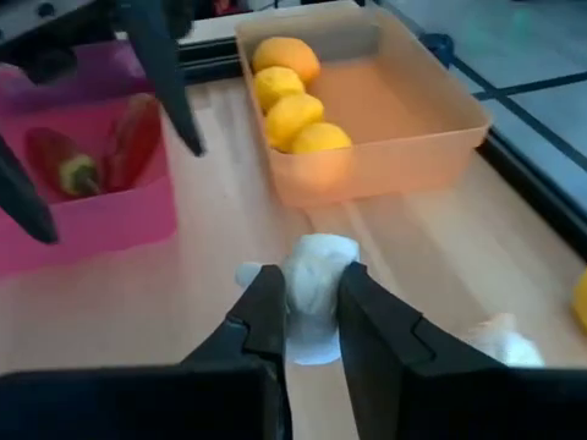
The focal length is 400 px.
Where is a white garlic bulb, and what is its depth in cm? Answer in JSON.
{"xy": [316, 280], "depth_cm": 9.8}
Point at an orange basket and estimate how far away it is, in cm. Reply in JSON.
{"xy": [420, 116], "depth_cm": 42.0}
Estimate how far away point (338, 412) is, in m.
0.24
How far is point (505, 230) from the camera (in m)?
0.33
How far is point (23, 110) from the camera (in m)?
0.45
